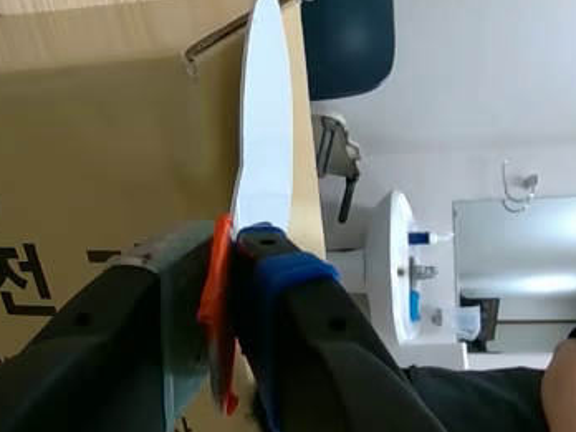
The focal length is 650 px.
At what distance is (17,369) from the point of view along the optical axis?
7.4 centimetres

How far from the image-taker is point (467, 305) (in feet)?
9.308

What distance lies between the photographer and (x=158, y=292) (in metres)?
0.097

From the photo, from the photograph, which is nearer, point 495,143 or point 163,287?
point 163,287

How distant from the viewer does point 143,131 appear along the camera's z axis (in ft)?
0.441

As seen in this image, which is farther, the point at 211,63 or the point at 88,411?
the point at 211,63

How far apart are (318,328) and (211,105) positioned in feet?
0.203

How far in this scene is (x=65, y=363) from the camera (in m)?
0.076

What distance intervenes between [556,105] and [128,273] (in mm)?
2371

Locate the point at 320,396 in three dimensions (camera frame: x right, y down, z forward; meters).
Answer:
(0.004, 0.022, 0.079)

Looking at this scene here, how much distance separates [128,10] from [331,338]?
0.462ft

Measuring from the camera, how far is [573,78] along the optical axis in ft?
6.813

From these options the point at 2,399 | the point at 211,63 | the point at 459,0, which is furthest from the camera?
the point at 459,0

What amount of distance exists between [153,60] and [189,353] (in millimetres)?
59

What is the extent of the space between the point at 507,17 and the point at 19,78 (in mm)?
1857

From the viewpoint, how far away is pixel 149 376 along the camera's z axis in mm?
96

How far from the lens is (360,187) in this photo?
2.668 metres

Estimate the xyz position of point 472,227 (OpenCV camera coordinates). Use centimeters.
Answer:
(75.1, 4.9, 263.8)

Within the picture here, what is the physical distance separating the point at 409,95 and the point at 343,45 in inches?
45.45

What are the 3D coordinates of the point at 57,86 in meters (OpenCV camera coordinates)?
(-0.048, -0.027, 0.136)

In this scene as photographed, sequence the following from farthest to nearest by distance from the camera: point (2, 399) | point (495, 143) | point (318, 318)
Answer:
point (495, 143) → point (318, 318) → point (2, 399)

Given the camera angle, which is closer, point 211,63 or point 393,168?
point 211,63

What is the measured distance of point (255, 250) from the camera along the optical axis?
109 millimetres
